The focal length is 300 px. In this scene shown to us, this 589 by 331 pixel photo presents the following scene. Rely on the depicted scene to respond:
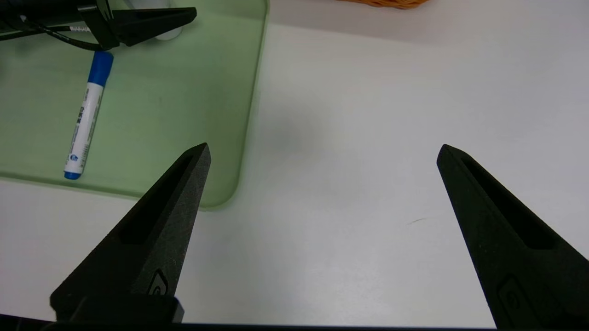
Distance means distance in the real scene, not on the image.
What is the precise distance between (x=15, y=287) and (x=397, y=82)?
0.480 metres

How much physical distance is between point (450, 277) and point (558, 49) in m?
0.302

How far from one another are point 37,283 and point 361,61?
1.436 feet

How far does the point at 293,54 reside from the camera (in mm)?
349

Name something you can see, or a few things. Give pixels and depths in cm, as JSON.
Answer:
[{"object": "bare white table", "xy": [349, 138], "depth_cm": 34.0}]

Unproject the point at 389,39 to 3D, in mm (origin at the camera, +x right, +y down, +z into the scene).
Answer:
(110, -152, 353)

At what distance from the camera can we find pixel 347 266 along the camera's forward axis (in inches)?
12.86

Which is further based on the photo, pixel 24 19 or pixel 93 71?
pixel 93 71

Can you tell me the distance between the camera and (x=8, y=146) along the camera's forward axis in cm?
33.2

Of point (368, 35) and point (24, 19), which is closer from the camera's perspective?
point (24, 19)

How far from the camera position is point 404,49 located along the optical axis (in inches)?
13.86

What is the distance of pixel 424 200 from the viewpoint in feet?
1.097

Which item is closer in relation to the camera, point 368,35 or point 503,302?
point 503,302

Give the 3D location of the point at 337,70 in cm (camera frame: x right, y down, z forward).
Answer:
(4.7, -11.4, 34.8)

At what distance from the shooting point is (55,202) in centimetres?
32.9

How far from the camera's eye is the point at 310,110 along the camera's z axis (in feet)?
1.125

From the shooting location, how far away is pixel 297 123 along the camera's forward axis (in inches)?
13.43

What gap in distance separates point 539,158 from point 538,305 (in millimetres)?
362
